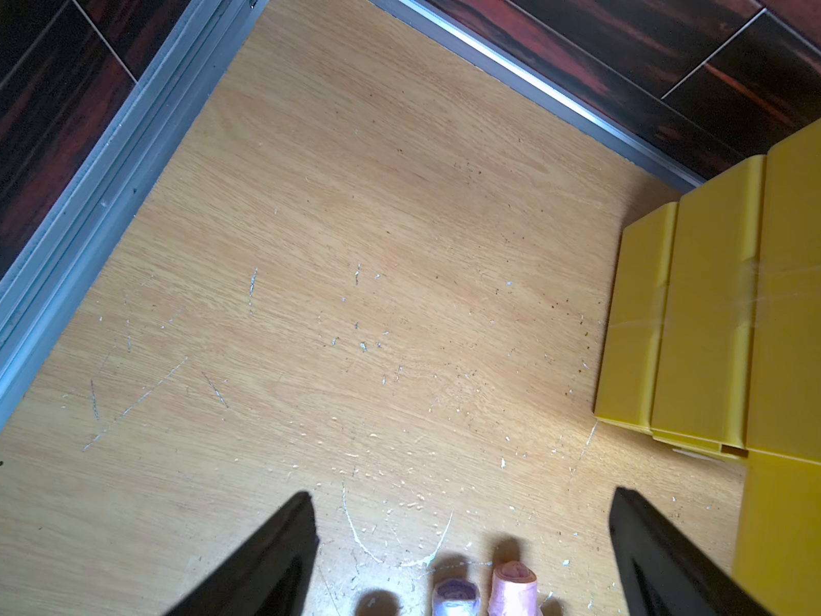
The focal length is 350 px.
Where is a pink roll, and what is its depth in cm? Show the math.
Location: (513, 580)
Endpoints: (492, 588), (536, 588)
Span in pixels = 536 - 492 = 44 px
True span ~ 3.7 cm
Depth = focal length * true span / span in pixels = 350 * 3.7 / 44 = 29.4 cm
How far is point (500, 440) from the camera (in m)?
0.329
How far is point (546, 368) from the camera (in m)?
0.353
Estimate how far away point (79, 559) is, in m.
0.239
